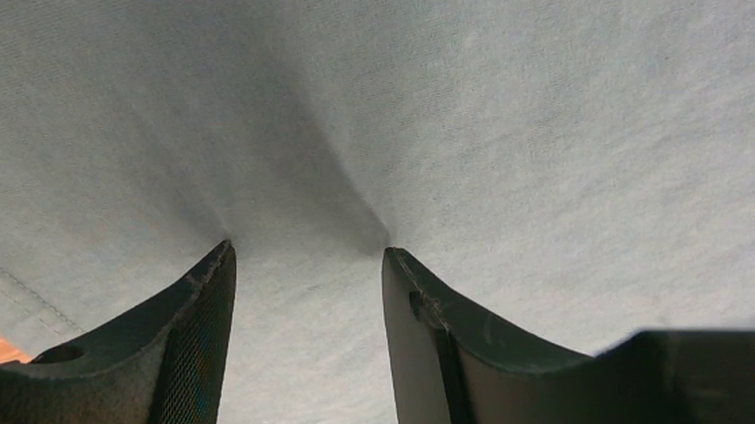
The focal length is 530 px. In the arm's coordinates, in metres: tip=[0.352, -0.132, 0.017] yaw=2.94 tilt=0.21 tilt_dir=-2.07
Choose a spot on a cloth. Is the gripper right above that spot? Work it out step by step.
Cloth: pixel (477, 65)
Spot straight below the gripper: (311, 243)
Error right in the image ≈ 0.036 m
Error up in the image ≈ 0.056 m
Image right, in the arm's axes = (cos(yaw), sin(yaw)) = (cos(2.94), sin(2.94)) = (-0.980, 0.200)
Image up, in the arm's axes = (-sin(yaw), cos(yaw)) = (-0.200, -0.980)
Move = error right × image right + error up × image up = 0.036 × (-0.980, 0.200) + 0.056 × (-0.200, -0.980) = (-0.046, -0.048) m
Goal = tip + move = (0.352, -0.132) + (-0.046, -0.048) = (0.306, -0.180) m
Length of the move = √((-0.046)² + (-0.048)²) = 0.066 m
Lined up (within 0.02 m)? 0.066 ≥ 0.02, so no
